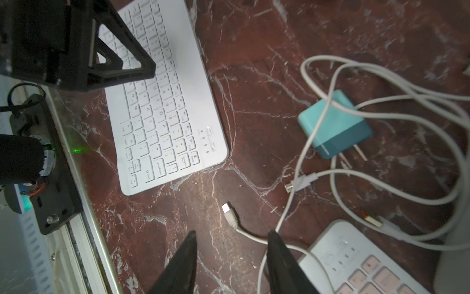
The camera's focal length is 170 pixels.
- Along the approach axis only, how far from the fingertips to the teal charger at pixel [333, 124]?
- 7.1 centimeters
- how far left right up down to get on the white keyboard at pixel [165, 107]
- left by 8.4 centimeters, then up by 3.4 centimeters
- Relative to the gripper, how far over to the left or right is the teal charger at pixel [333, 124]?
- right by 8.6 centimeters
- To aim straight at the teal charger at pixel [333, 124], how far up or down in the gripper's own frame should the gripper travel?
- up by 4.0 centimeters
